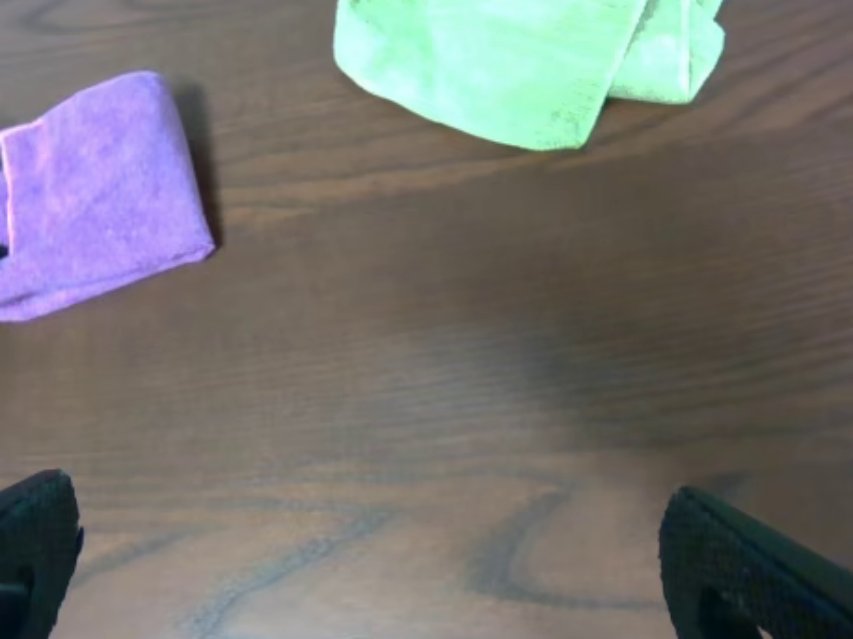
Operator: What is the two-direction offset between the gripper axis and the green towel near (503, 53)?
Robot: right 8.0 cm, then up 6.1 cm
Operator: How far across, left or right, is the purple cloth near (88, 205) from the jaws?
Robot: left 17.2 cm
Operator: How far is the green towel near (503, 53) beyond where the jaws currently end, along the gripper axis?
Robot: 32.0 cm
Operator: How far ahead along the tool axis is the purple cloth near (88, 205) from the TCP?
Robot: 28.7 cm
